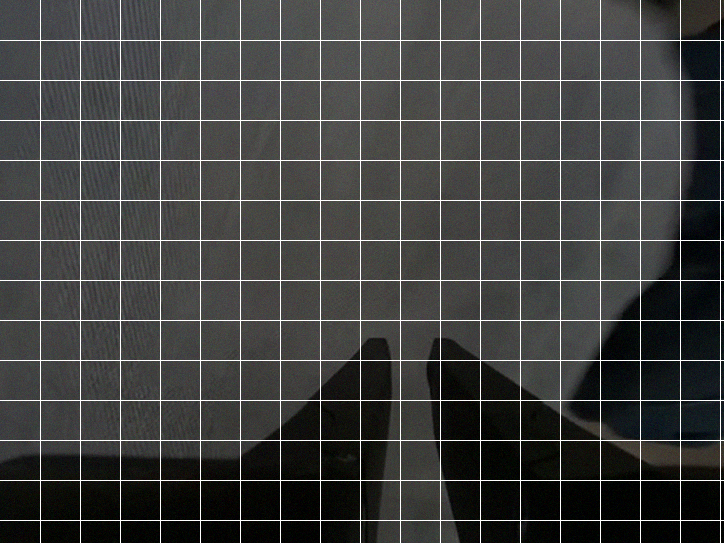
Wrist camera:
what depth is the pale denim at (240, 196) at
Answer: Roughly 144 millimeters
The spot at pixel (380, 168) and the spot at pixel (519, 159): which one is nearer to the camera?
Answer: The spot at pixel (380, 168)
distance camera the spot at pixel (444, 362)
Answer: Roughly 91 millimeters
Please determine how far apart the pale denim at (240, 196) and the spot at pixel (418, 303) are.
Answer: Roughly 70 millimeters
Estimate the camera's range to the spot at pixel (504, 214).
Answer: Roughly 186 millimeters
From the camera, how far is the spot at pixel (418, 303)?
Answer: Roughly 170 millimeters
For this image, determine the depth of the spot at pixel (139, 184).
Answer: Roughly 132 millimeters
